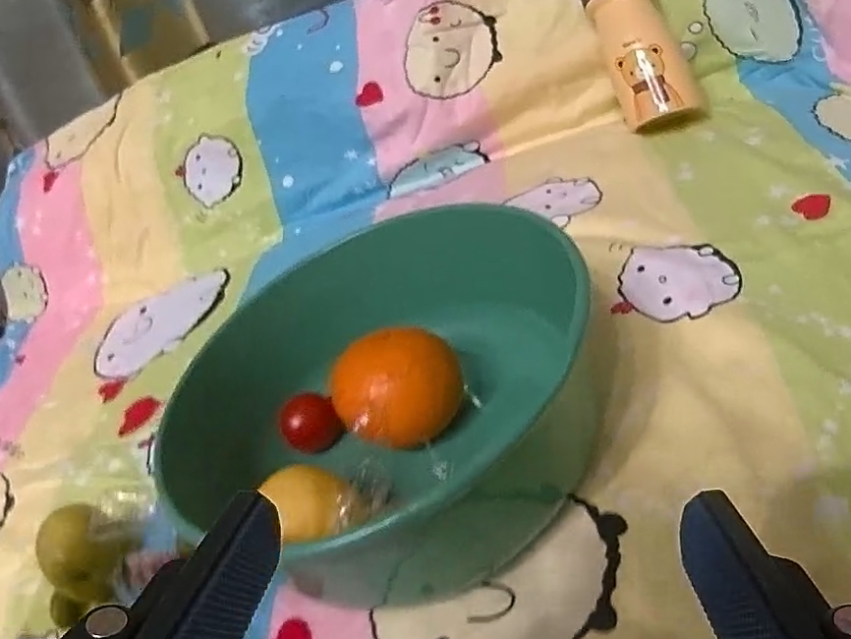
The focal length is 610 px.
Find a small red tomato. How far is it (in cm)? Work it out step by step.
Location: (310, 423)
Opposite edges: (294, 395), (322, 450)
Apparent span = sqrt((322 - 294)**2 + (450 - 395)**2) = 62 px
True span ~ 3.3 cm
Distance = focal length * true span / apparent span = 610 * 3.3 / 62 = 32.5 cm
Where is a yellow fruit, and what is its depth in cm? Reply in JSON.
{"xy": [304, 493], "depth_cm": 23.2}
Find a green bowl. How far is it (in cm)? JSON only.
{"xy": [484, 276], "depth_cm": 31.3}
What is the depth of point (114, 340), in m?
0.532
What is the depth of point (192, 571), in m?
0.079
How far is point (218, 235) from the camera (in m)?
0.604
